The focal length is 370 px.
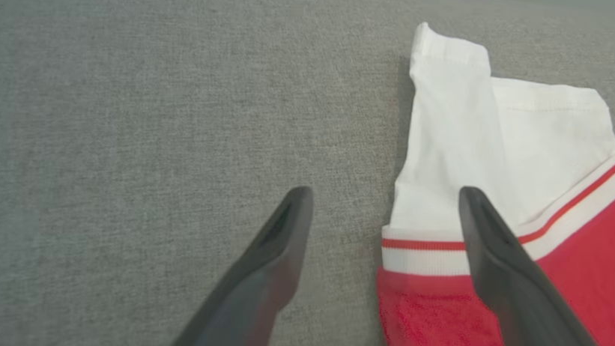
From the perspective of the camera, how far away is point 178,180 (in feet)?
0.534

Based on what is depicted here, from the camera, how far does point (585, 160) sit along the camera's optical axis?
0.594 ft

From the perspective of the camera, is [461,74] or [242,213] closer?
[242,213]

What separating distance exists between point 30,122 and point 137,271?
8.2 cm

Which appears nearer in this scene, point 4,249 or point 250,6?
point 4,249

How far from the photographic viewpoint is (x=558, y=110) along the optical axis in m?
0.193

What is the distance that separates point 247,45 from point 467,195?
153 mm

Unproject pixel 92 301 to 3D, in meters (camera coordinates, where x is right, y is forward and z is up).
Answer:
(-0.075, 0.140, -0.045)

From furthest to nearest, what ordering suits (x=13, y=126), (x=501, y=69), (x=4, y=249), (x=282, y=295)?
(x=501, y=69)
(x=13, y=126)
(x=4, y=249)
(x=282, y=295)

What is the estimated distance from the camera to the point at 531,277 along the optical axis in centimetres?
6.7

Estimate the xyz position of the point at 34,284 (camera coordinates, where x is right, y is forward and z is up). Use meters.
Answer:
(-0.095, 0.142, -0.039)

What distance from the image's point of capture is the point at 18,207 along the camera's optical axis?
154mm

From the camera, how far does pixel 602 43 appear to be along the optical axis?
25.2 centimetres

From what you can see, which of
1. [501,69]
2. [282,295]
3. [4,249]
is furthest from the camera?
[501,69]

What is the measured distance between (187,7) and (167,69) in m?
0.048

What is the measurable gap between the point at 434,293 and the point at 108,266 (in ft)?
0.405

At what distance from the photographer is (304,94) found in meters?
0.190

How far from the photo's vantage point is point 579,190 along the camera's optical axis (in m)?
0.173

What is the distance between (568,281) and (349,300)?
0.105 m

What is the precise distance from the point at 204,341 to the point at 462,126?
0.524ft

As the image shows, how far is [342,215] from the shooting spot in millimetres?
161

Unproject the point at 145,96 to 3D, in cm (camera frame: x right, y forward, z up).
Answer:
(-7.3, 18.2, 3.5)
